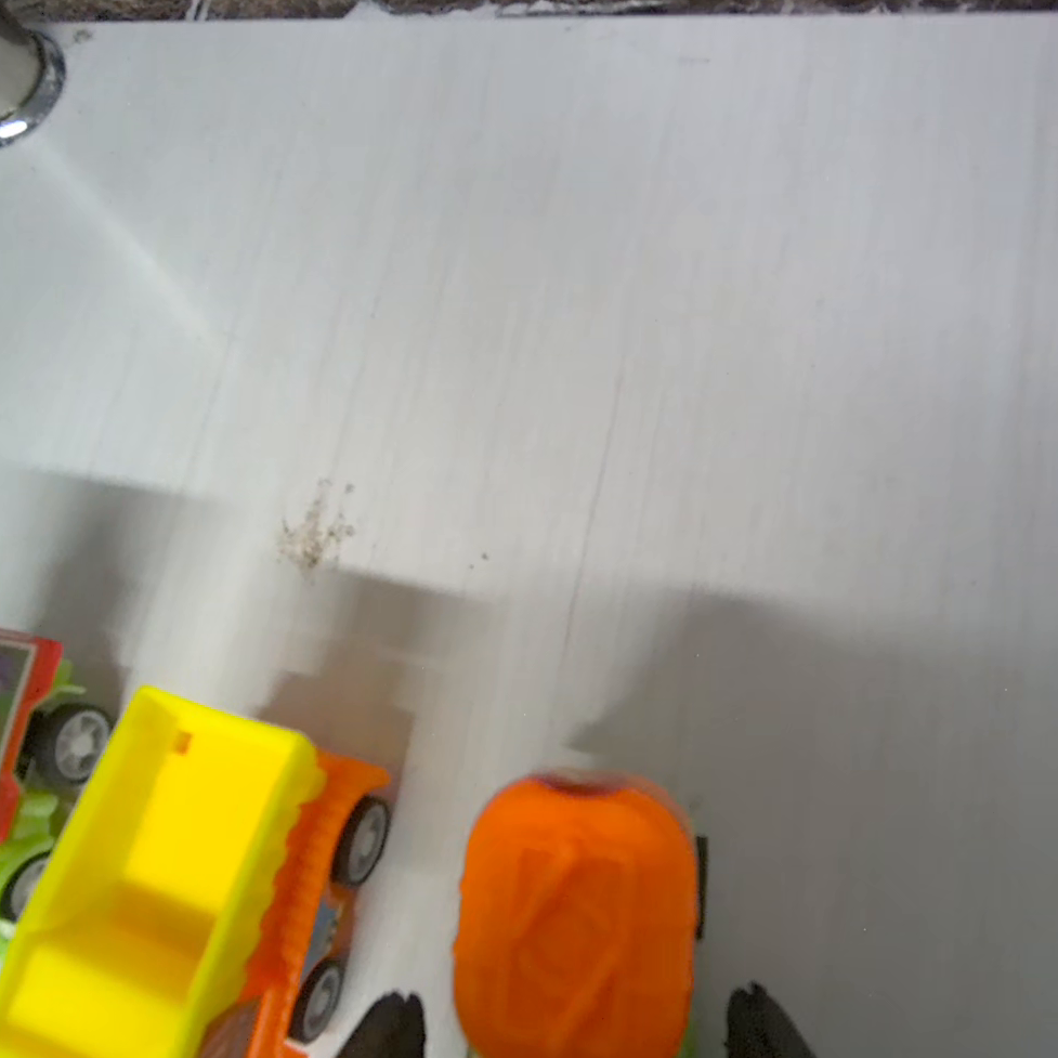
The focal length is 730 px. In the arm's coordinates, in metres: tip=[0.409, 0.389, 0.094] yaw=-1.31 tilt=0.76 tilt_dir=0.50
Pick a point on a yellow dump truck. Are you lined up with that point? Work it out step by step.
Yellow dump truck: pixel (164, 895)
Spot straight below the gripper: (566, 1021)
Offset right in the image ≈ -0.048 m
Offset up in the image ≈ 0.015 m
Image right, in the arm's axes = (cos(yaw), sin(yaw)) = (cos(-1.31), sin(-1.31)) = (0.258, -0.966)
Image up, in the arm's axes = (-sin(yaw), cos(yaw)) = (0.966, 0.258)
Move = offset right × image right + offset up × image up = -0.048 × (0.258, -0.966) + 0.015 × (0.966, 0.258) = (0.002, 0.050) m
New position = tip + move = (0.409, 0.389) + (0.002, 0.050) = (0.411, 0.439) m
Distance to move = √(0.002² + 0.050²) = 0.050 m
Lined up (within 0.02 m)? 0.050 ≥ 0.02, so no
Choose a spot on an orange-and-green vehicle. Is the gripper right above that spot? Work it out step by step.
Orange-and-green vehicle: pixel (575, 928)
Spot straight below the gripper: (566, 1021)
Offset right in the image ≈ 0.007 m
Offset up in the image ≈ 0.015 m
Image right, in the arm's axes = (cos(yaw), sin(yaw)) = (cos(-1.31), sin(-1.31)) = (0.258, -0.966)
Image up, in the arm's axes = (-sin(yaw), cos(yaw)) = (0.966, 0.258)
Move = offset right × image right + offset up × image up = 0.007 × (0.258, -0.966) + 0.015 × (0.966, 0.258) = (0.016, -0.003) m
New position = tip + move = (0.409, 0.389) + (0.016, -0.003) = (0.425, 0.386) m
Distance to move = √(0.016² + (-0.003)²) = 0.016 m
Lined up (within 0.02 m)? 0.016 < 0.02, so yes
